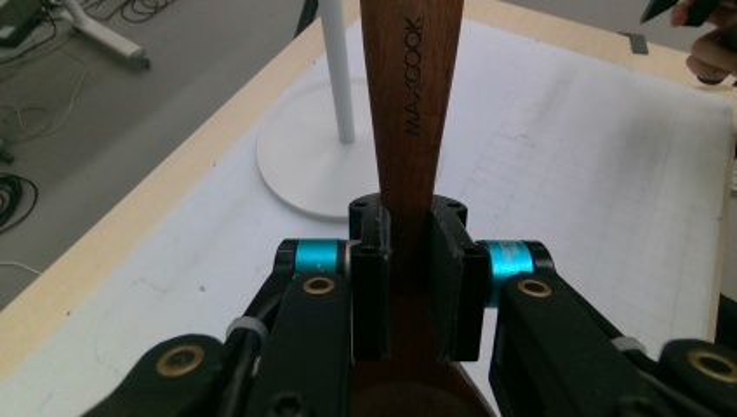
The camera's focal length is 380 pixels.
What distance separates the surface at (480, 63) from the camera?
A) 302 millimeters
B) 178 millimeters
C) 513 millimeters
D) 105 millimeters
C
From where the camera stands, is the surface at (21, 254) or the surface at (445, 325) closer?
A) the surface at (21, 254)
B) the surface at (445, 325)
B
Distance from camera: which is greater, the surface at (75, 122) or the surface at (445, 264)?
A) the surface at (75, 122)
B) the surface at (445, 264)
A
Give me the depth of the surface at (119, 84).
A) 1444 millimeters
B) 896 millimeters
A
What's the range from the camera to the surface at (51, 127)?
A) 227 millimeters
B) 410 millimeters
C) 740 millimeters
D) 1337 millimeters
D
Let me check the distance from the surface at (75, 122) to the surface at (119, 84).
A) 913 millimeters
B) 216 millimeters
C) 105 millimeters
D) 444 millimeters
B
